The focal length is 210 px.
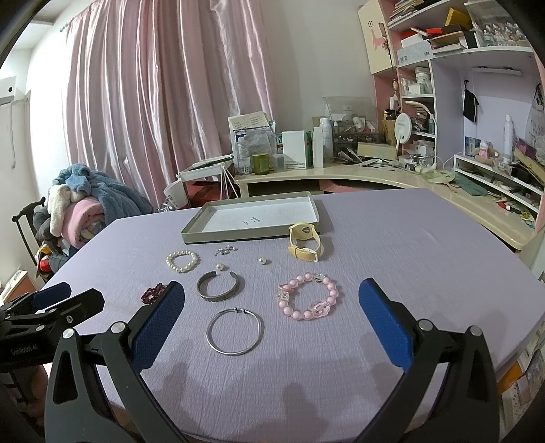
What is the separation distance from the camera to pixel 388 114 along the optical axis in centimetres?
104.8

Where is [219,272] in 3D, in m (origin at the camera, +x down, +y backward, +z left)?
(0.086, -0.345, 0.089)

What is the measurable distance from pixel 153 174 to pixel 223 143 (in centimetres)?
50.2

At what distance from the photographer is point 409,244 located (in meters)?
0.34

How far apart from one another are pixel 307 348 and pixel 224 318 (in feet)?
0.38

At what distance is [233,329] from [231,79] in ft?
4.22

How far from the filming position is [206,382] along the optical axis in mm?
168

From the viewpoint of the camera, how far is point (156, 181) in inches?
47.70

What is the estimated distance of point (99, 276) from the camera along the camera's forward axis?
347 mm

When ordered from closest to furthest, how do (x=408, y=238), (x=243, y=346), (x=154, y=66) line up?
1. (x=243, y=346)
2. (x=408, y=238)
3. (x=154, y=66)

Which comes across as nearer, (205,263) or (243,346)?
(243,346)

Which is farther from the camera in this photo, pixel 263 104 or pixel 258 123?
pixel 263 104

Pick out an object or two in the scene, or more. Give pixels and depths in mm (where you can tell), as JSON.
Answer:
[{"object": "pink bead bracelet", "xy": [308, 301]}, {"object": "cluttered desk", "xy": [341, 170], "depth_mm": 917}, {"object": "bangle", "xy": [235, 331]}, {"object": "cream watch", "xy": [304, 241]}]

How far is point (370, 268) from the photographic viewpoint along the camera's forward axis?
0.30 m

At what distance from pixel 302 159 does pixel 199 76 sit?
2.610 ft

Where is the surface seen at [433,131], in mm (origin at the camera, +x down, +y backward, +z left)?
(-429, -713, -765)

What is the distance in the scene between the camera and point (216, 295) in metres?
0.28

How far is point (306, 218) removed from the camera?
48.3cm
